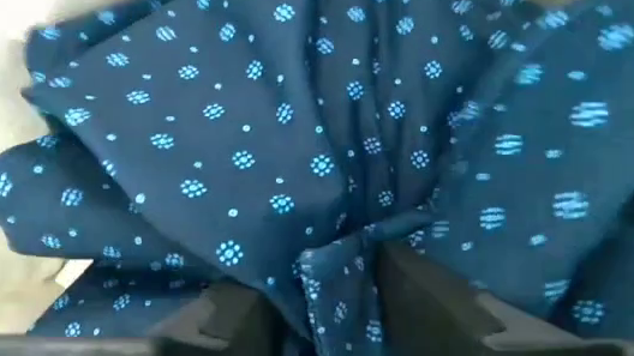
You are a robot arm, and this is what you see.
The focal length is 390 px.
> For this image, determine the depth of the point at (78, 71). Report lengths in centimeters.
Around 10.2cm.
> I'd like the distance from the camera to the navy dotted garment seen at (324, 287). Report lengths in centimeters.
Roughly 8.0cm from the viewpoint.
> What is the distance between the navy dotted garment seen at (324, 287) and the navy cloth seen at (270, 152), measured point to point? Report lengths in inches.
The distance is about 1.6in.
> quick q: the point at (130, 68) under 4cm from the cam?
Nope.
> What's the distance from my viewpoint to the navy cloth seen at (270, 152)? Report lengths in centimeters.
Close to 10.3cm.
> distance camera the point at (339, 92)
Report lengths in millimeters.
Approximately 119mm.
